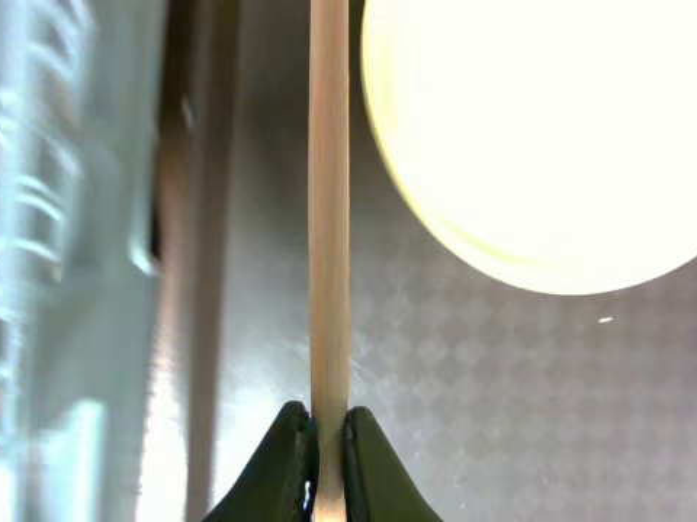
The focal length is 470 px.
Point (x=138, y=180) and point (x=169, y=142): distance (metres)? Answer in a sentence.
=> The estimated distance from point (x=169, y=142) to point (x=138, y=180) is 0.019 m.
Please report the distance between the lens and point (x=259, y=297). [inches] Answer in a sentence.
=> From the lens, point (x=259, y=297) is about 7.6 in away.
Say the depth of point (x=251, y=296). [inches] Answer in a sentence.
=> Point (x=251, y=296) sits 7.6 in from the camera.
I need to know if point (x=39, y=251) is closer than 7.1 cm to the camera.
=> No.
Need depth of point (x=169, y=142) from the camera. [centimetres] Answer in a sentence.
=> The distance from the camera to point (x=169, y=142) is 18.1 cm.
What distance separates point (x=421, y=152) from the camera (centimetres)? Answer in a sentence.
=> Seen from the camera, point (x=421, y=152) lies at a depth of 19.6 cm.
